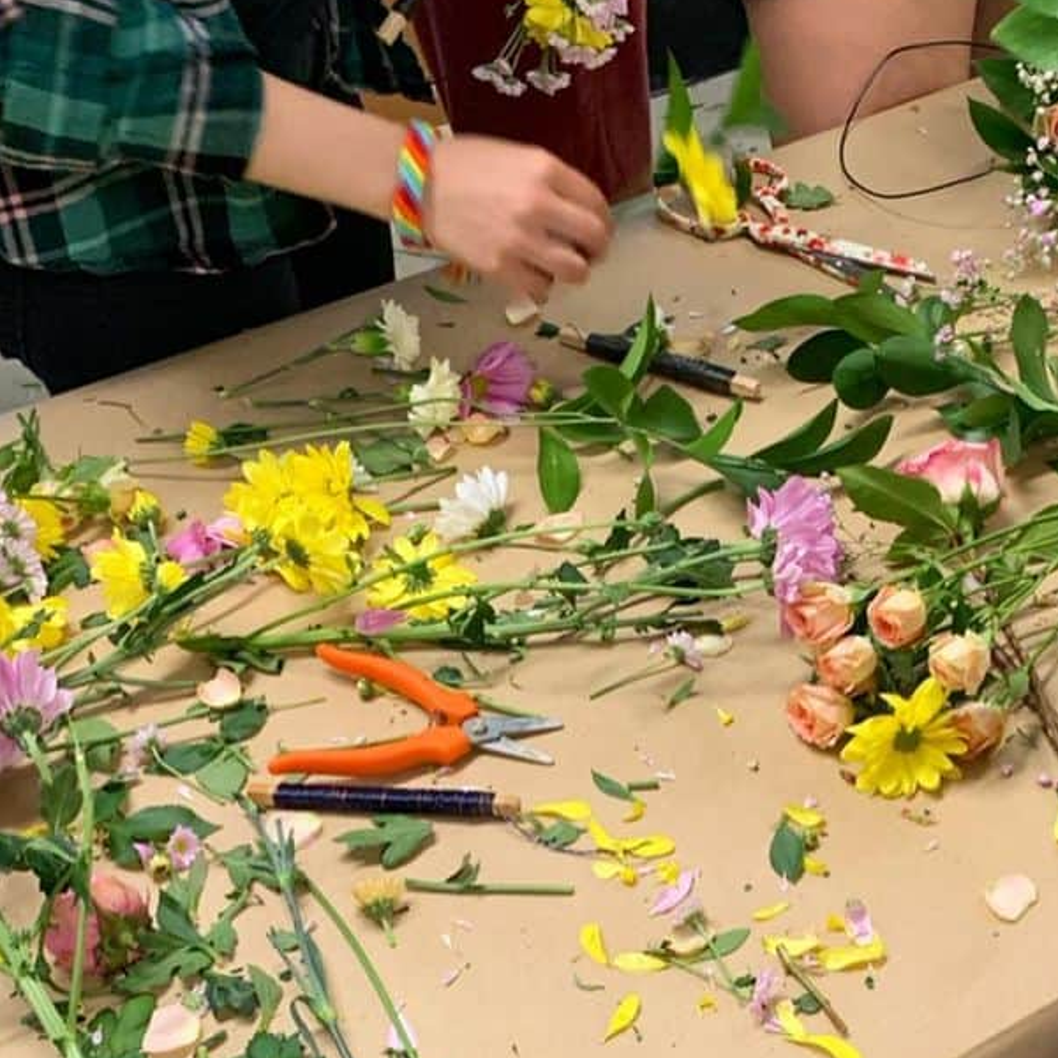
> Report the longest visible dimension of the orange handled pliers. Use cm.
11.3
